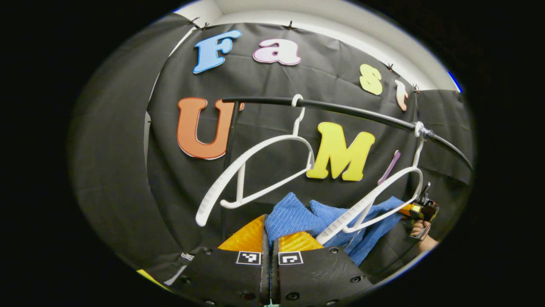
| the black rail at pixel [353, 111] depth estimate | 7 inches |
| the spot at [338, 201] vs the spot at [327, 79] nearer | the spot at [327, 79] |
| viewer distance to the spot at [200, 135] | 20 inches |
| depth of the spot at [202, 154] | 20 inches |
